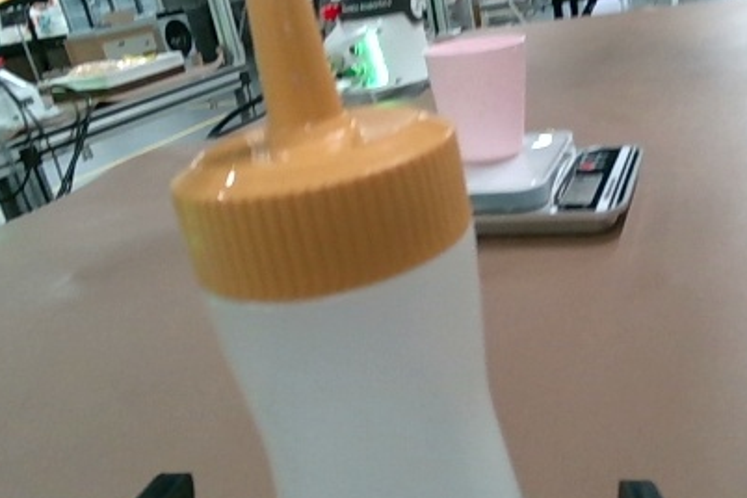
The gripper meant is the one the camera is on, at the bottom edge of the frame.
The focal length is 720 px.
Q1. Report the bottle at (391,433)'s offset above or below the gripper's aim line in the gripper's own frame.
(a) up by 3 centimetres (b) down by 3 centimetres
A1. a

Q2. From this vantage point, how far off is the bottle?
(a) 24 centimetres (b) 12 centimetres
A2. b

